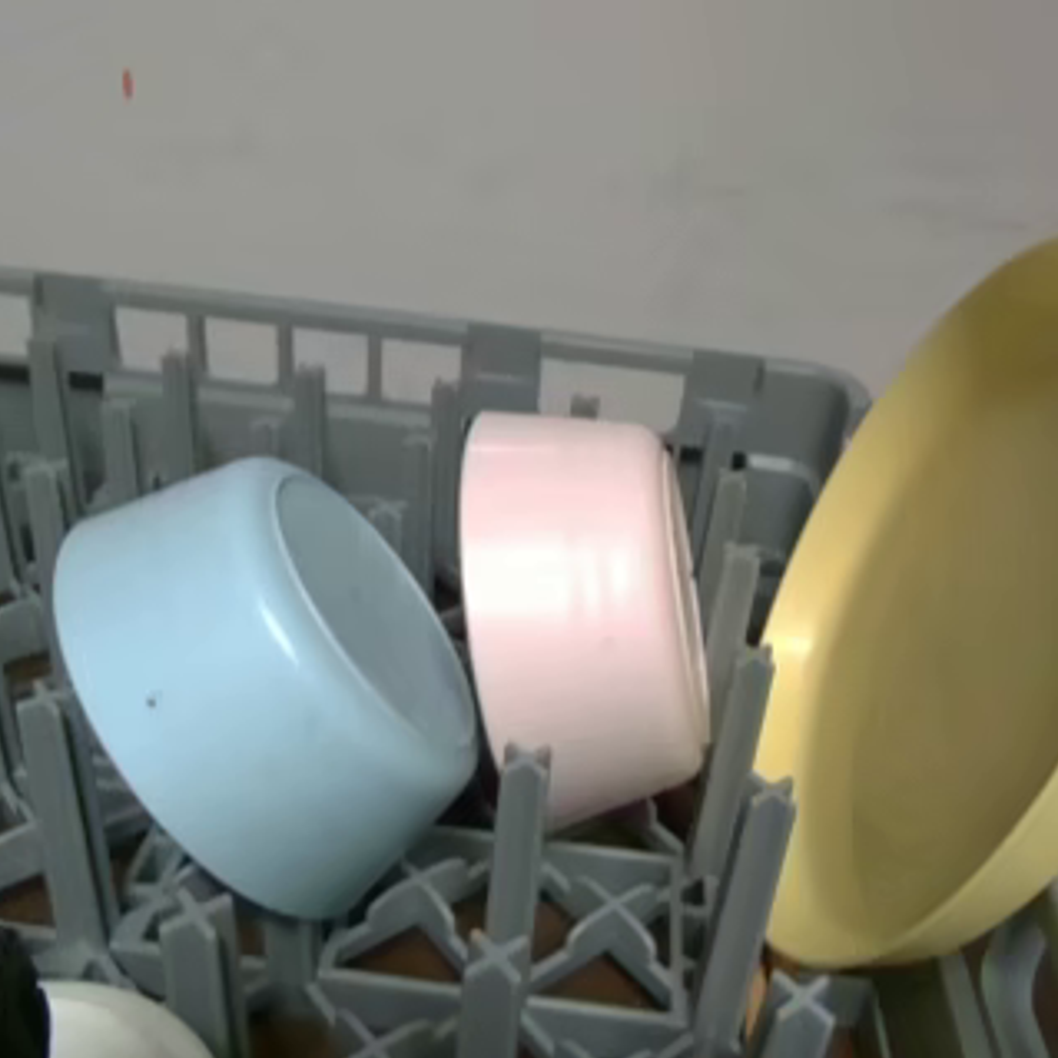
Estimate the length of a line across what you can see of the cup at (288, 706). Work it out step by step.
True size ~ 10.2 cm
Opposite edges: (143, 498), (394, 857)
Size in pixels = sqrt((394 - 143)**2 + (857 - 498)**2) = 438 px
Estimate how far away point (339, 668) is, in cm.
23.0
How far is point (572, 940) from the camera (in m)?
0.282
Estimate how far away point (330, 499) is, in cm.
28.4
